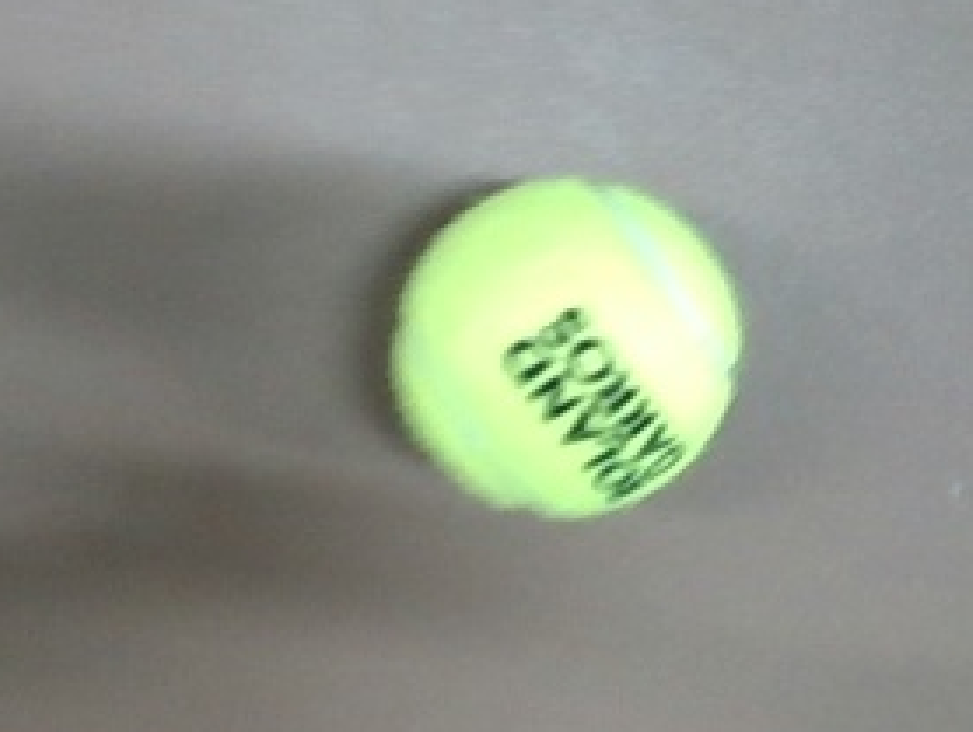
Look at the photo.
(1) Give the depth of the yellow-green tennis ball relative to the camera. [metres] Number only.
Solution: 0.252
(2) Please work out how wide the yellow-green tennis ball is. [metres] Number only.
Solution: 0.067
